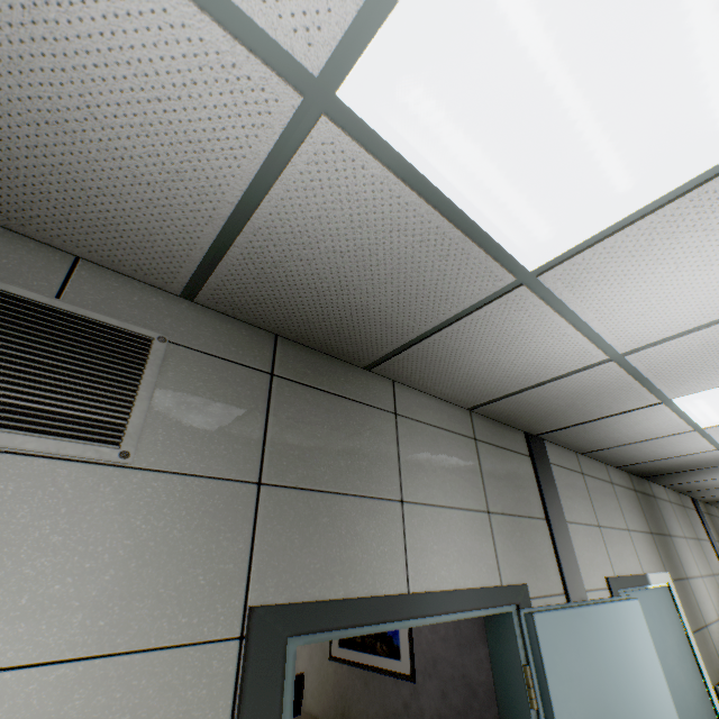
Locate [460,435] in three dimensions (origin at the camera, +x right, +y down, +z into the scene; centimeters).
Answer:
(70, 52, 249)

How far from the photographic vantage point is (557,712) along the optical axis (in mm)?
1878

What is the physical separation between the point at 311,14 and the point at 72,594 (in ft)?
5.00

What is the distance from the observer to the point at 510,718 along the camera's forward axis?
1.95 meters

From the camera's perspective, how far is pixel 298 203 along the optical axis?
1.12m

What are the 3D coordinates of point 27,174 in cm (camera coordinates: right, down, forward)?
(-95, -53, 103)

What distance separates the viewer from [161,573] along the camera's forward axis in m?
1.11

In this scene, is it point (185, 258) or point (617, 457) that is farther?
point (617, 457)

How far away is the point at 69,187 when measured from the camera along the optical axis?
1062 mm

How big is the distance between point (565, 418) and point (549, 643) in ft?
4.92

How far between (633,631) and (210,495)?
10.4 ft

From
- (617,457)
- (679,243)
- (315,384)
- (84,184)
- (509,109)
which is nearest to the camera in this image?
(509,109)

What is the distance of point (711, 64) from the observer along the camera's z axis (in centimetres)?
83

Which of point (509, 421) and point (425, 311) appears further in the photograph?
point (509, 421)

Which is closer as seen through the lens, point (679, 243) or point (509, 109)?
point (509, 109)

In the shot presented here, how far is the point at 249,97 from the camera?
2.85ft

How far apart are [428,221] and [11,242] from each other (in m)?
1.39

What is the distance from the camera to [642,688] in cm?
237

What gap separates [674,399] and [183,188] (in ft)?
10.6

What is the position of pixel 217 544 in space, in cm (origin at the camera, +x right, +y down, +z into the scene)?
(-49, 64, 125)

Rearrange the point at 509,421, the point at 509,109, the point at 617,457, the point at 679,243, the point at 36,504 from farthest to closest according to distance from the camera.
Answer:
the point at 617,457, the point at 509,421, the point at 679,243, the point at 36,504, the point at 509,109

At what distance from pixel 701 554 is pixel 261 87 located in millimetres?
8035

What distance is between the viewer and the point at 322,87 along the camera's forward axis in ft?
2.84
